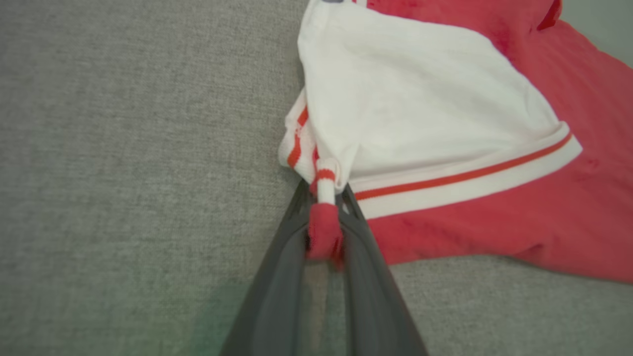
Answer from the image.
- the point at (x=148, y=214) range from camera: 79 mm
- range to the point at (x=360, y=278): 64 mm
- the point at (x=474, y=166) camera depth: 110 mm
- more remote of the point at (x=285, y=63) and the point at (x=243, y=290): The point at (x=285, y=63)
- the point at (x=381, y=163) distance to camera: 100 mm
